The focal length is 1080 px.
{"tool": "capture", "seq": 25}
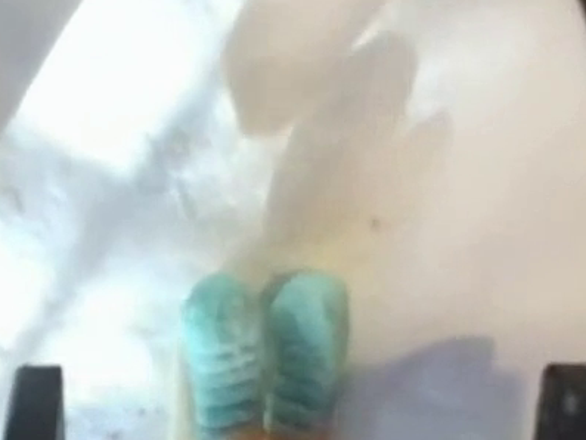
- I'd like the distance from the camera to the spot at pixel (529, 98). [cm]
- about 18.1 centimetres
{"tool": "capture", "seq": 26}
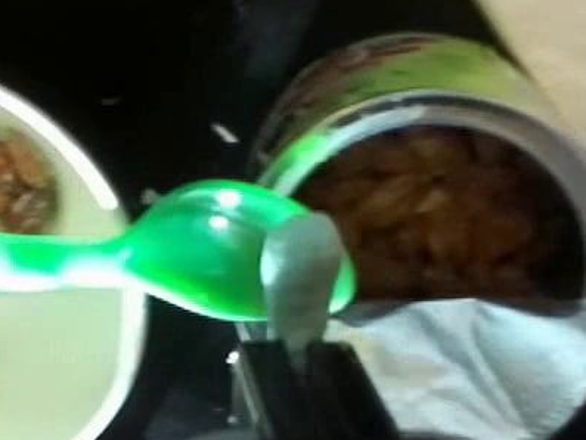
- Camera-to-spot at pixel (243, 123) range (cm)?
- about 30.1 centimetres
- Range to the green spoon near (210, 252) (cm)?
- about 22.5 centimetres
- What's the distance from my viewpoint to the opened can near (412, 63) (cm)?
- about 25.9 centimetres
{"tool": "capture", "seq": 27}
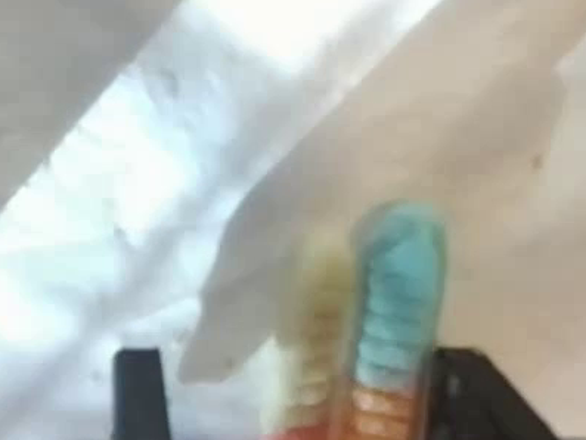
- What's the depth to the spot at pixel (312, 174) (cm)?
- about 17.5 centimetres
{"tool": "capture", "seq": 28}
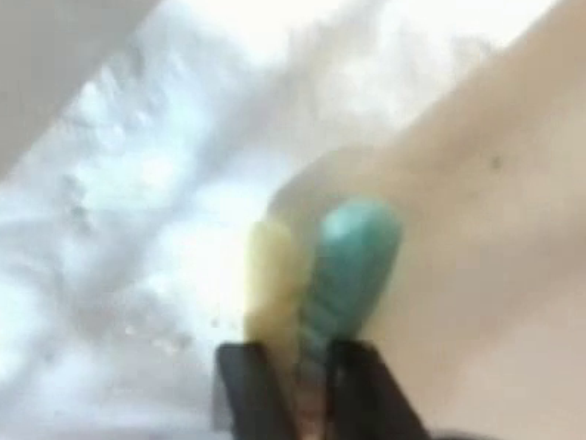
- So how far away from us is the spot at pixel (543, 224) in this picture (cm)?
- about 18.1 centimetres
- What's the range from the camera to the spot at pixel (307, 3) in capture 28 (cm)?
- about 16.9 centimetres
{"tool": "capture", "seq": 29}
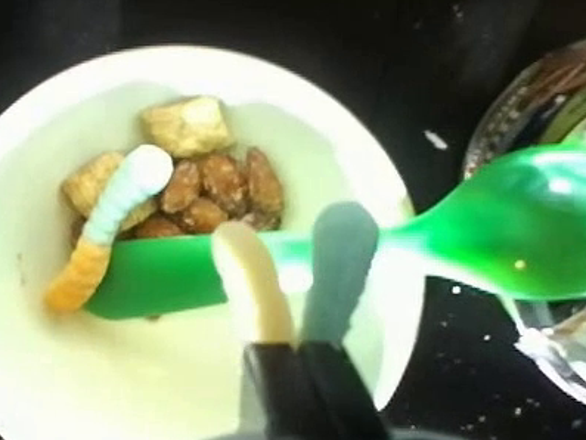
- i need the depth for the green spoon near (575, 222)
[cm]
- about 23.2 centimetres
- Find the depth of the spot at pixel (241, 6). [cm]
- about 30.0 centimetres
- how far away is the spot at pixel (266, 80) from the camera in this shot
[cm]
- about 23.8 centimetres
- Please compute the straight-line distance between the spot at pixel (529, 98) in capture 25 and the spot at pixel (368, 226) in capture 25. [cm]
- about 3.2 centimetres
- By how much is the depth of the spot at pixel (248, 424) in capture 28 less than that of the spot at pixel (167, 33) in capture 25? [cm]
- 2.8 centimetres
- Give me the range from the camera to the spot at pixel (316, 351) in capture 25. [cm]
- about 18.3 centimetres
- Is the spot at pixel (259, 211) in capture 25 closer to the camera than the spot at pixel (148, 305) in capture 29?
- yes
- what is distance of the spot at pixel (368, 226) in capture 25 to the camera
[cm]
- about 18.2 centimetres
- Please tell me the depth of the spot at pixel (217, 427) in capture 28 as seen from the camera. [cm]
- about 15.9 centimetres
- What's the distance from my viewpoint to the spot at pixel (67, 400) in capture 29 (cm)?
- about 27.5 centimetres
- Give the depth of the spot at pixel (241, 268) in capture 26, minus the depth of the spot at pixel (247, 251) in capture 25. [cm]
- 4.4 centimetres
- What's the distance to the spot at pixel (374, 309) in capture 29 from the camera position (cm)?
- about 26.6 centimetres
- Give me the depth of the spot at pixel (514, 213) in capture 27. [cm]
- about 18.1 centimetres
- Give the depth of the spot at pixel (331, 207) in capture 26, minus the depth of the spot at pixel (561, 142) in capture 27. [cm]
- 8.9 centimetres
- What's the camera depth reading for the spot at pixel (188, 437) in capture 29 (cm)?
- about 28.3 centimetres
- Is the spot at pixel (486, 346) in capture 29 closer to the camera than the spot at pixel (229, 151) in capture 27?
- no
